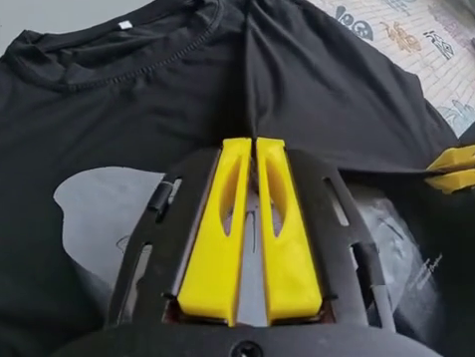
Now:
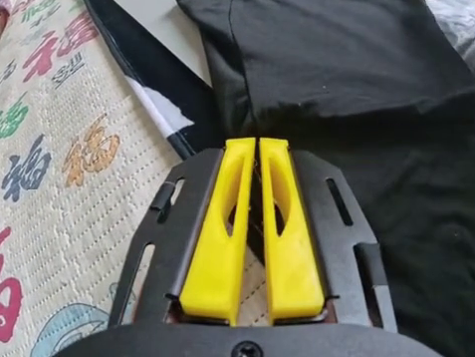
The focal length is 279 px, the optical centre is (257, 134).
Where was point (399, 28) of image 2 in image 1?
hidden
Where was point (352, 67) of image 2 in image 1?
hidden
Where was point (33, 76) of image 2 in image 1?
out of view
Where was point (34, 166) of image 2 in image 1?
out of view
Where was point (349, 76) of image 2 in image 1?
out of view
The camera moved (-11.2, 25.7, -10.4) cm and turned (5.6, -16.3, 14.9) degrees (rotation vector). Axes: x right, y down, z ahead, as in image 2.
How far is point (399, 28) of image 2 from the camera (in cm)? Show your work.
Match in image 1: hidden, so can't triangulate
Depth: about 28.6 cm
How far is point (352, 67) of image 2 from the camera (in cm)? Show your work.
Match in image 1: hidden, so can't triangulate
Depth: about 26.4 cm
